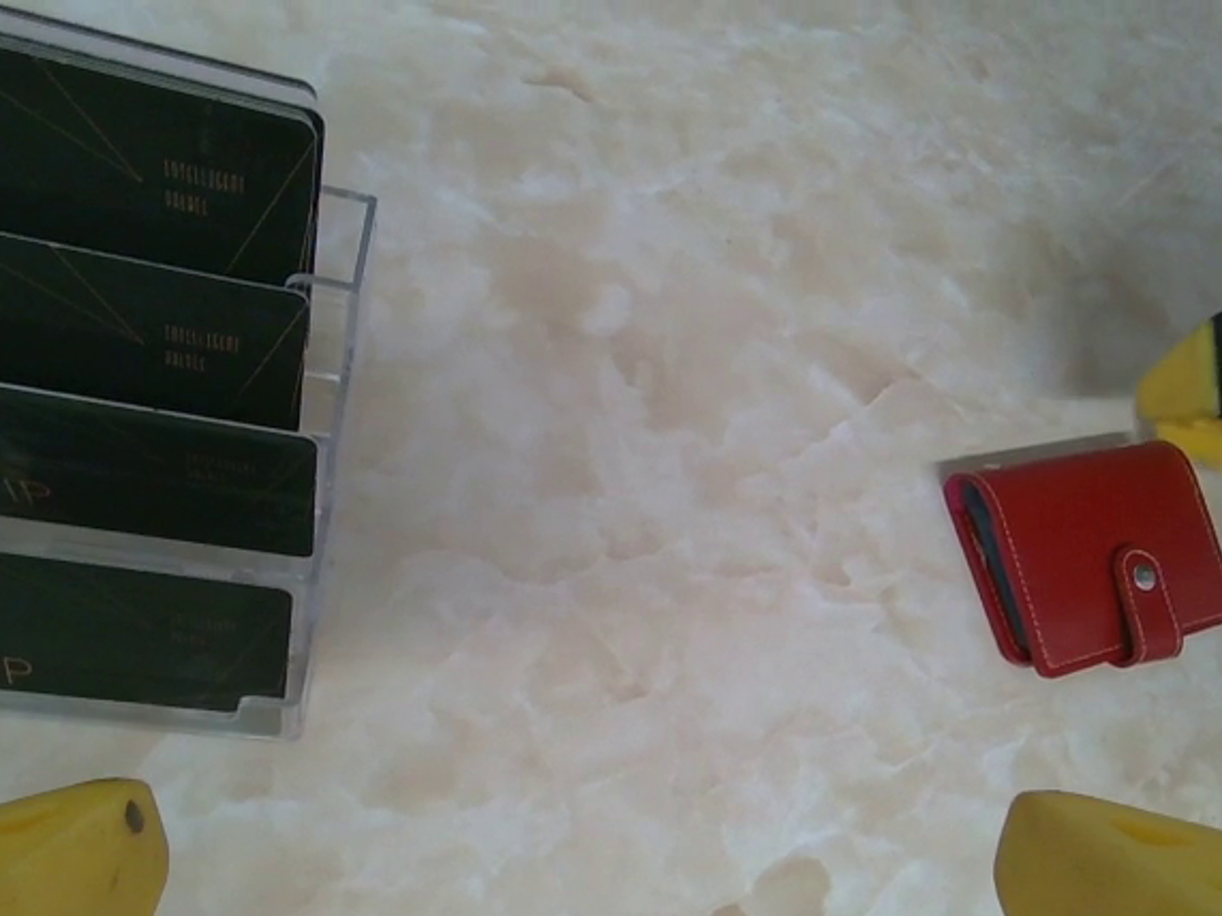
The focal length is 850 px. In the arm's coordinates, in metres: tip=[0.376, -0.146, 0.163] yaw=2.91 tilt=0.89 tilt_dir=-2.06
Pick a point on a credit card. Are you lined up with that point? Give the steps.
Credit card: pixel (1, 309)
Going straight down, the gripper lands at: (413, 853)
Offset right in the image ≈ -0.099 m
Offset up in the image ≈ 0.097 m
Image right, in the arm's axes = (cos(yaw), sin(yaw)) = (cos(2.91), sin(2.91)) = (-0.973, 0.230)
Image up, in the arm's axes = (-sin(yaw), cos(yaw)) = (-0.230, -0.973)
Move = offset right × image right + offset up × image up = -0.099 × (-0.973, 0.230) + 0.097 × (-0.230, -0.973) = (0.074, -0.117) m
New position = tip + move = (0.376, -0.146) + (0.074, -0.117) = (0.450, -0.263) m
Distance to move = √(0.074² + (-0.117)²) = 0.138 m
Lined up (within 0.02 m)? 0.138 ≥ 0.02, so no
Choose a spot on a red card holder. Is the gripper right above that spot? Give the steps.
Red card holder: pixel (1094, 557)
Going straight down, the gripper lands at: (413, 853)
Offset right in the image ≈ 0.232 m
Offset up in the image ≈ 0.101 m
Image right, in the arm's axes = (cos(yaw), sin(yaw)) = (cos(2.91), sin(2.91)) = (-0.973, 0.230)
Image up, in the arm's axes = (-sin(yaw), cos(yaw)) = (-0.230, -0.973)
Move = offset right × image right + offset up × image up = 0.232 × (-0.973, 0.230) + 0.101 × (-0.230, -0.973) = (-0.249, -0.045) m
New position = tip + move = (0.376, -0.146) + (-0.249, -0.045) = (0.127, -0.191) m
Distance to move = √((-0.249)² + (-0.045)²) = 0.253 m
Lined up (within 0.02 m)? 0.253 ≥ 0.02, so no
